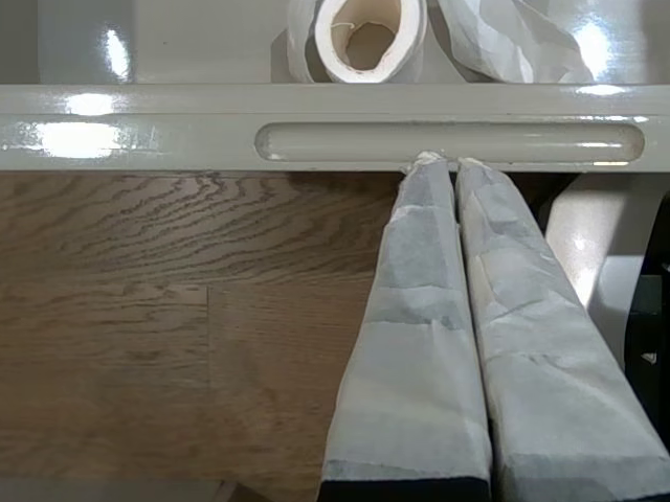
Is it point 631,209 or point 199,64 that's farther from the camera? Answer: point 631,209
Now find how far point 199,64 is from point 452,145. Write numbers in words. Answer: two hundred fifty-six millimetres
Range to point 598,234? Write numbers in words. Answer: five hundred fifty-nine millimetres
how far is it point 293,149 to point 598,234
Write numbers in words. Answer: four hundred ten millimetres
